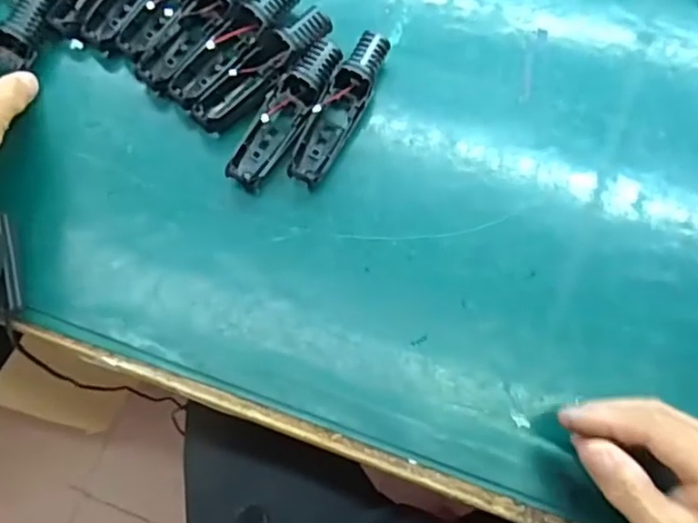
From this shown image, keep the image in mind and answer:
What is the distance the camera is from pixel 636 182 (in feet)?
1.474

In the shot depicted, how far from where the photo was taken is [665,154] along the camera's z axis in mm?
455

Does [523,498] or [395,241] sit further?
[395,241]

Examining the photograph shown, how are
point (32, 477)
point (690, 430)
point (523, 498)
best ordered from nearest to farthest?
point (690, 430), point (523, 498), point (32, 477)

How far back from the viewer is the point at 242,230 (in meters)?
0.444

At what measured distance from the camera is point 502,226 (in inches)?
17.31

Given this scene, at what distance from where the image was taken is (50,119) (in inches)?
18.19

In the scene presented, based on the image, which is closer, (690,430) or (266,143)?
(690,430)

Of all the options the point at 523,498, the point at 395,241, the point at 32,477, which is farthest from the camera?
the point at 32,477

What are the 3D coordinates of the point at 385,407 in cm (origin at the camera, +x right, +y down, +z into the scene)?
(2.4, 9.6, 41.0)

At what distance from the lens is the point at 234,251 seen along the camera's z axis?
1.443ft

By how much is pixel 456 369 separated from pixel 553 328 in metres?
0.072

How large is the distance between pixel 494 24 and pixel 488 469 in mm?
331

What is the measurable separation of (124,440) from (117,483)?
8.1 cm

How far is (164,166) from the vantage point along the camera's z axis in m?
0.453

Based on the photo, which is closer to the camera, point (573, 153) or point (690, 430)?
point (690, 430)

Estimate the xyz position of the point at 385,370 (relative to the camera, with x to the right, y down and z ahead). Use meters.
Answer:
(0.025, 0.073, 0.415)

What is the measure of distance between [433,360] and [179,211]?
0.686 feet

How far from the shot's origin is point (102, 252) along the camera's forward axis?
0.443 m

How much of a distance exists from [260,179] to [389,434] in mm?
200

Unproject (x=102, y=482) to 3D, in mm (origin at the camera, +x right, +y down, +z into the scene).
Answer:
(-456, 409, 1145)

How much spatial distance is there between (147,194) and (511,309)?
10.68 inches

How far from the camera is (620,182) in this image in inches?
17.65
